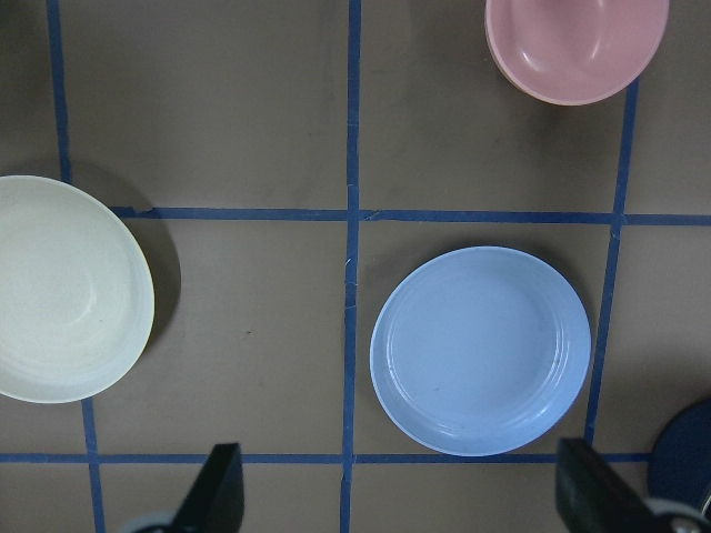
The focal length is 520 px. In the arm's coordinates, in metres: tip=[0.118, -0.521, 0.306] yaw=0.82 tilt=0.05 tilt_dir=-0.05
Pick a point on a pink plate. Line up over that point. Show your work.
Pink plate: pixel (571, 52)
Going straight down, the gripper lands at: (360, 279)
Error right in the picture ≈ 0.175 m
Error up in the picture ≈ 0.189 m
Picture right, in the arm's axes = (cos(yaw), sin(yaw)) = (cos(0.82), sin(0.82)) = (0.682, 0.731)
Picture up, in the arm's axes = (-sin(yaw), cos(yaw)) = (-0.731, 0.682)
Move = error right × picture right + error up × picture up = 0.175 × (0.682, 0.731) + 0.189 × (-0.731, 0.682) = (-0.019, 0.257) m
New position = tip + move = (0.118, -0.521) + (-0.019, 0.257) = (0.099, -0.264) m
Distance to move = √((-0.019)² + 0.257²) = 0.258 m
Already lined up (within 0.02 m)? 0.258 ≥ 0.02, so no
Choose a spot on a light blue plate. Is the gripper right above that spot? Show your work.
Light blue plate: pixel (480, 347)
Going straight down, the gripper lands at: (360, 279)
Error right in the picture ≈ 0.111 m
Error up in the picture ≈ -0.068 m
Picture right, in the arm's axes = (cos(yaw), sin(yaw)) = (cos(0.82), sin(0.82)) = (0.682, 0.731)
Picture up, in the arm's axes = (-sin(yaw), cos(yaw)) = (-0.731, 0.682)
Move = error right × picture right + error up × picture up = 0.111 × (0.682, 0.731) + (-0.068) × (-0.731, 0.682) = (0.125, 0.035) m
New position = tip + move = (0.118, -0.521) + (0.125, 0.035) = (0.243, -0.486) m
Distance to move = √(0.125² + 0.035²) = 0.130 m
Lined up (within 0.02 m)? 0.130 ≥ 0.02, so no
